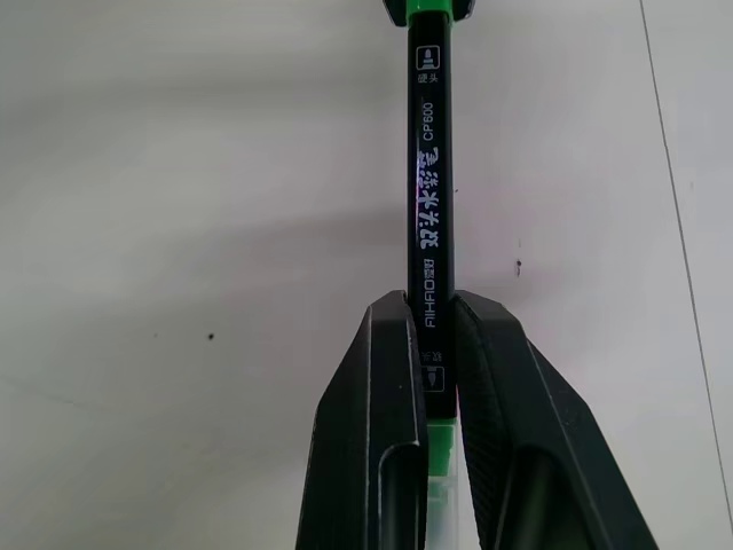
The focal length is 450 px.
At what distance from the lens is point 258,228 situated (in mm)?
155

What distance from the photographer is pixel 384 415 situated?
0.202 feet

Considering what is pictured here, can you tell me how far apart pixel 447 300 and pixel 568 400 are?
3.4cm

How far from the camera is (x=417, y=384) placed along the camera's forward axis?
66mm

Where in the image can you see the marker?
[432,207]

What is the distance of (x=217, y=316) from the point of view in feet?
0.486

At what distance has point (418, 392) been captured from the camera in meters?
0.065

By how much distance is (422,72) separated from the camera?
0.099 metres

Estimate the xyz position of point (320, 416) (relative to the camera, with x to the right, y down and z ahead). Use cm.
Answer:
(-0.6, 2.0, 6.3)

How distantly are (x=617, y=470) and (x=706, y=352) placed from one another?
0.187 metres

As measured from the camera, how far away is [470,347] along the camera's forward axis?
7.6 centimetres

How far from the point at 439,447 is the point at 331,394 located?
3.6cm

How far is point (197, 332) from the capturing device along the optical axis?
0.478 feet

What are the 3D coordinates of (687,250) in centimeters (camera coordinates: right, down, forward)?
(15.2, -1.1, 20.7)
